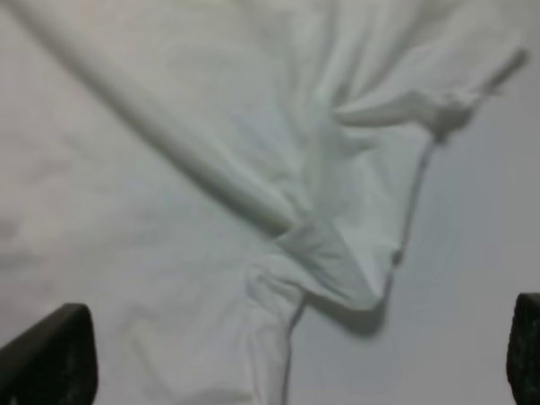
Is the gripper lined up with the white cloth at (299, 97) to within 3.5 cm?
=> Yes
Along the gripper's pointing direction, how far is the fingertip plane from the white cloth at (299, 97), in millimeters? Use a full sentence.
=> The remaining forward travel before the fingers are even with the white cloth at (299, 97) is 310 mm.
